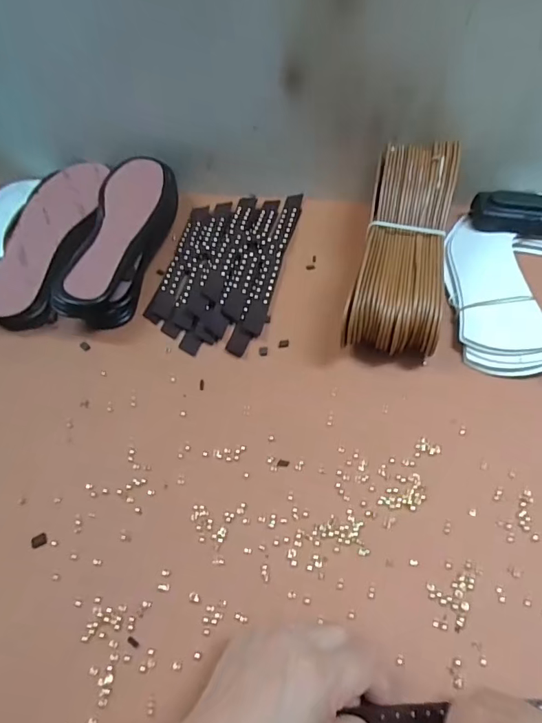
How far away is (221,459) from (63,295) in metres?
0.197

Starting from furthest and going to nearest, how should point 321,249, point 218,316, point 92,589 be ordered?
point 321,249, point 218,316, point 92,589

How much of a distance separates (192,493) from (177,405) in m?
0.078

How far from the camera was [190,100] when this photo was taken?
0.639 m

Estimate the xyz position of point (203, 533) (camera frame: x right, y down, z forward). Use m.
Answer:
(-0.048, 0.124, 0.326)

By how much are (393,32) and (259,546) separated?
1.542ft

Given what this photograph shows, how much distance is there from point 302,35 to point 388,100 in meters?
0.108

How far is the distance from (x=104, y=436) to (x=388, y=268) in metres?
0.283

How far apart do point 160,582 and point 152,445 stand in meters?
0.103

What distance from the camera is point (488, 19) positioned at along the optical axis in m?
0.406

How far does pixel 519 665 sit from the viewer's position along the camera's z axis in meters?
0.276

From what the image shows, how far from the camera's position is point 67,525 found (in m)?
0.325

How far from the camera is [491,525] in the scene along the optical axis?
0.324 meters

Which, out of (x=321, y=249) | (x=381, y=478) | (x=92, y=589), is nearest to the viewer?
(x=92, y=589)

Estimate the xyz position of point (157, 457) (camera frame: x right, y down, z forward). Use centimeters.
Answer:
(-9.0, 7.6, 36.0)

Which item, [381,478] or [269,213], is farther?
[269,213]

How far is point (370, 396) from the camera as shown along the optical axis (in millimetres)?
392

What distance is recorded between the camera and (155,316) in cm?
44.1

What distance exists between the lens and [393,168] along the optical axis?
447 millimetres

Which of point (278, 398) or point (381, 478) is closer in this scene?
point (381, 478)

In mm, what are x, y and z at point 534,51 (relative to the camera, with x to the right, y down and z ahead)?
(243, -286, 417)

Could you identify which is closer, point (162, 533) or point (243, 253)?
point (162, 533)

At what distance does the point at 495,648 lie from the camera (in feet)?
0.924
